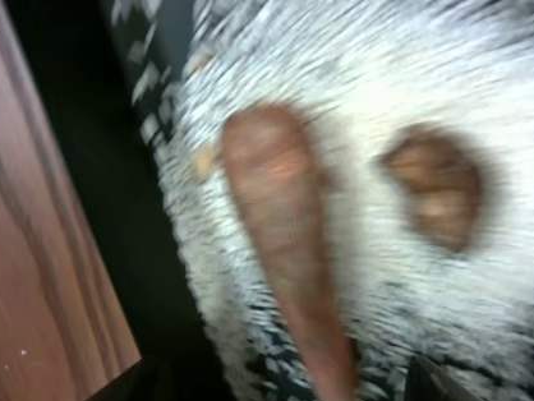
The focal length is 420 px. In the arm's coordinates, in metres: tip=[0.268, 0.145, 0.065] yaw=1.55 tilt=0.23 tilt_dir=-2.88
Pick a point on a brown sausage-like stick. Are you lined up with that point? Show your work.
Brown sausage-like stick: at (271, 167)
Spot straight below the gripper: (293, 299)
Error right in the image ≈ -0.007 m
Error up in the image ≈ 0.044 m
Image right, in the arm's axes = (cos(yaw), sin(yaw)) = (cos(1.55), sin(1.55)) = (0.021, 1.000)
Image up, in the arm's axes = (-sin(yaw), cos(yaw)) = (-1.000, 0.021)
Move = error right × image right + error up × image up = -0.007 × (0.021, 1.000) + 0.044 × (-1.000, 0.021) = (-0.044, -0.006) m
Target = tip + move = (0.268, 0.145) + (-0.044, -0.006) = (0.224, 0.139) m
Distance to move = √((-0.044)² + (-0.006)²) = 0.044 m
Lined up (within 0.02 m)? 0.044 ≥ 0.02, so no
